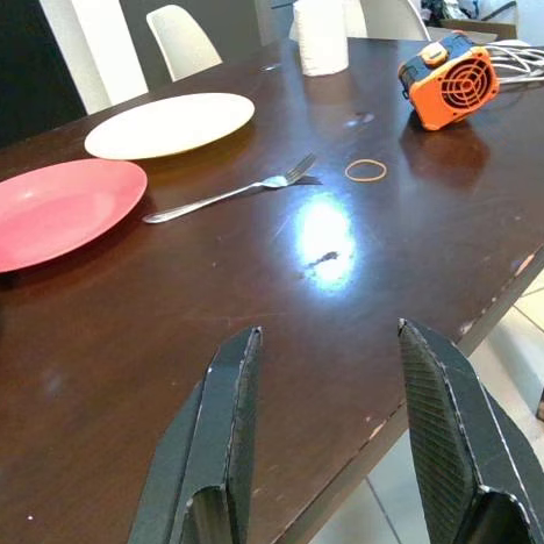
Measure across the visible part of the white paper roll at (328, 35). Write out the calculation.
Real span ≈ 7.0 cm
Edges: (299, 39), (345, 33)
Span in pixels = √((345 - 299)² + (39 - 33)²) = 46 px
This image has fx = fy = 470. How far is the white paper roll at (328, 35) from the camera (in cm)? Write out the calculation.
Distance from the camera = focal length × real span / span in pixels = 470 × 7.0 / 46 = 71.5 cm
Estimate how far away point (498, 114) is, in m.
0.498
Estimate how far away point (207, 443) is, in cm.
7.2
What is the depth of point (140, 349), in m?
0.306
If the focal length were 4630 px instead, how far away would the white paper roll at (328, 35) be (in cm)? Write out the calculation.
Distance from the camera = focal length × real span / span in pixels = 4630 × 7.0 / 46 = 704.6 cm
